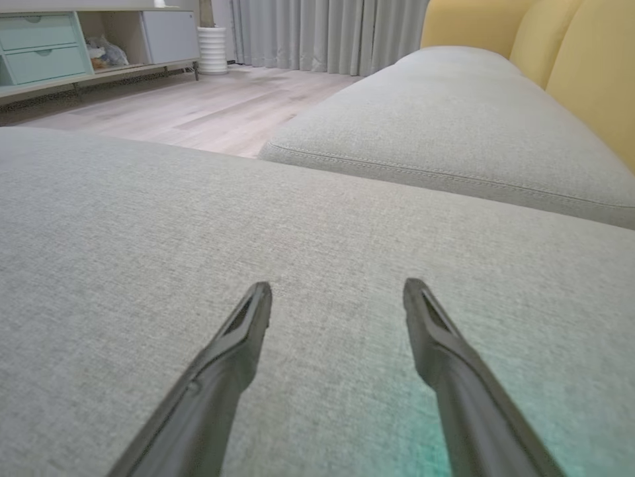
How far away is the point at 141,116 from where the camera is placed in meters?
1.872

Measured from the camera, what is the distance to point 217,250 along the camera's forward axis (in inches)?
6.68

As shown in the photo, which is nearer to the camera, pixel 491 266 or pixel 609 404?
pixel 609 404

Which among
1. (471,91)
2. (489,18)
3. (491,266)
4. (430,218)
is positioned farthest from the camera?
(489,18)

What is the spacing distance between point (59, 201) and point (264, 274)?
161 mm

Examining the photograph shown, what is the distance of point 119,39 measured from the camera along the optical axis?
236.5 centimetres

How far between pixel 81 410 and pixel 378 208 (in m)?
0.182

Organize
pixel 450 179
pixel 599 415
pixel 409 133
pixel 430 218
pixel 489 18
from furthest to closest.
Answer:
1. pixel 489 18
2. pixel 409 133
3. pixel 450 179
4. pixel 430 218
5. pixel 599 415

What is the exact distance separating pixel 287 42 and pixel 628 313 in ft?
12.632

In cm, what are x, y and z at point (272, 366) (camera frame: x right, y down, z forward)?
(-1.6, 4.5, 11.2)

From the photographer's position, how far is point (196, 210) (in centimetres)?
20.7

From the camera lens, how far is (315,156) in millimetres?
467

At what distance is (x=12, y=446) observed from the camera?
0.090 metres

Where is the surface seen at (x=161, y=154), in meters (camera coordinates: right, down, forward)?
(-0.137, -0.074, 0.301)

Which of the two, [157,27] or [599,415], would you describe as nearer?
[599,415]

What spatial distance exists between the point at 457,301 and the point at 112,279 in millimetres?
156

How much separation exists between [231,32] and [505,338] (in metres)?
4.152

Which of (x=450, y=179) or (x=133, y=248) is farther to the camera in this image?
(x=450, y=179)

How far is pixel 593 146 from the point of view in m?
0.479

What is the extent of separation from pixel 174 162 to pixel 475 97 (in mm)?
622

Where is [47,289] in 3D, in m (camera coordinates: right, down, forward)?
(-0.119, 0.022, 0.145)

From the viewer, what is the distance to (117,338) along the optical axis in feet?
0.401

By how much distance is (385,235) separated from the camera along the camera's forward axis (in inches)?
7.41
